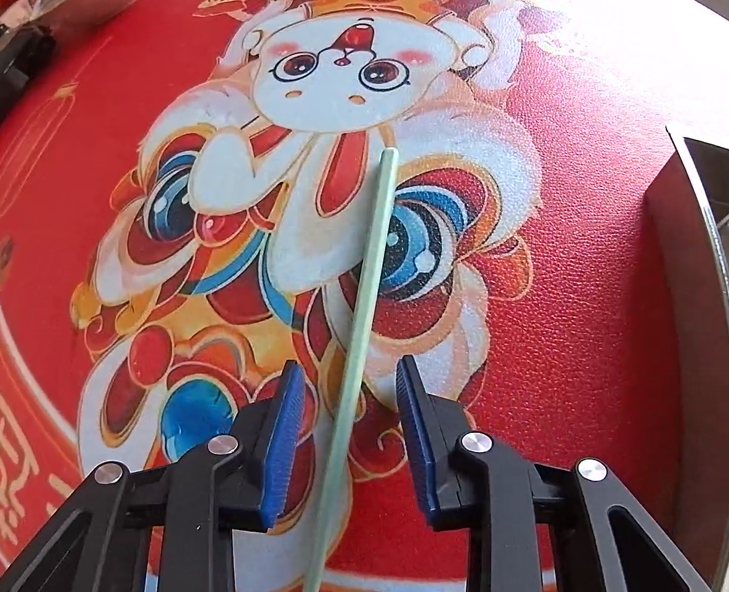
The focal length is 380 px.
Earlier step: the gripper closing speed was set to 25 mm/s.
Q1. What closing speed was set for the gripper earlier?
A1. The gripper closing speed was set to 25 mm/s.

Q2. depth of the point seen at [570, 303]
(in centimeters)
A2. Approximately 13.3 centimetres

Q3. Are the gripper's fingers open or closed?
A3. Open

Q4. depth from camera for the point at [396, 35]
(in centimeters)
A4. Approximately 19.2 centimetres

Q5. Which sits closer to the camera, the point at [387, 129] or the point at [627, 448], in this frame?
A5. The point at [627, 448]

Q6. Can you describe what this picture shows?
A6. A black two-fingered gripper is open over a thin pale green stick lying on a red surface printed with a colorful cartoon animal, with part of a dark box at the right edge.

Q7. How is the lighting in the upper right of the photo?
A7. Very bright, with washed-out glare

